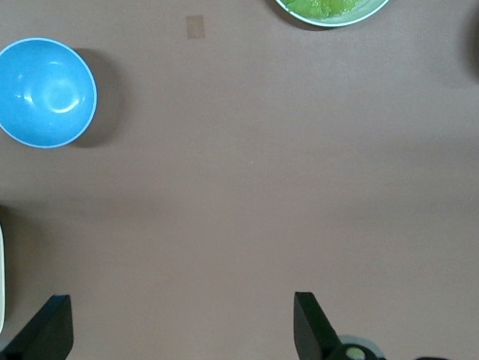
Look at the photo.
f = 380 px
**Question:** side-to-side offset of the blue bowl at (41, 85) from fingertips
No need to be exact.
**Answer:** Left 21cm

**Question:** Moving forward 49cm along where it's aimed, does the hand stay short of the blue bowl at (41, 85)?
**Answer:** No

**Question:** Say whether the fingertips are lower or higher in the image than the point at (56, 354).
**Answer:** Higher

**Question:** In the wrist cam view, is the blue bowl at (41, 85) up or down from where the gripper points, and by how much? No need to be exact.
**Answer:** Up 13cm

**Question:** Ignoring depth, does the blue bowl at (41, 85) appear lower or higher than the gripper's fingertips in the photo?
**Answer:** Higher

